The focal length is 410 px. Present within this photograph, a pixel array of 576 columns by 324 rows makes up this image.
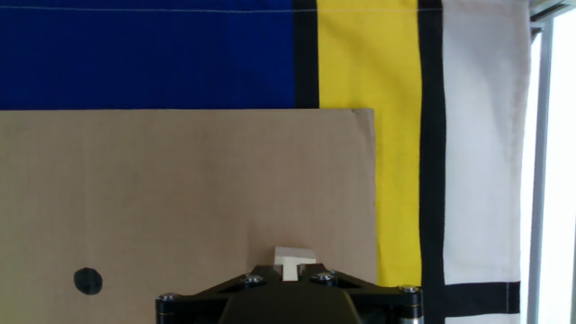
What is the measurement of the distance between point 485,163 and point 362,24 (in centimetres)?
15.3

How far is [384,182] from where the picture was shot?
1.095ft

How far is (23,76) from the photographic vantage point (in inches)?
12.43

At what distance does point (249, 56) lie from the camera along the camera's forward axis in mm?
324

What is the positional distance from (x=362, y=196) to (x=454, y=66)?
0.428ft

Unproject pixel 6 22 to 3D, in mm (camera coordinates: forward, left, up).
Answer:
(314, 221, 113)

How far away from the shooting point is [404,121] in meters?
0.332

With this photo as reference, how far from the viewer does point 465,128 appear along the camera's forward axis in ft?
1.101

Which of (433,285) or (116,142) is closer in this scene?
(116,142)

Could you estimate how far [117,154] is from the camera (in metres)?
0.320

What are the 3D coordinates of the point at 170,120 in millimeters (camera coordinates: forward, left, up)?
(321, 95, 38)

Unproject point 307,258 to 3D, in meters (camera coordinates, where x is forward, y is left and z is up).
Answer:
(0.300, -0.012, -0.067)

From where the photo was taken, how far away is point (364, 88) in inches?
12.98

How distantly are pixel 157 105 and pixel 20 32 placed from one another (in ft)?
0.389

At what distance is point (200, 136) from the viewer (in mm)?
323

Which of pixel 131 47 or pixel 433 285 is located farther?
pixel 433 285

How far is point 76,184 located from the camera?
319mm

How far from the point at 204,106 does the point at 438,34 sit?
7.78 inches

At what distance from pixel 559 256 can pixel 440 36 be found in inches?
8.34

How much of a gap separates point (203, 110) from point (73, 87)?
102mm
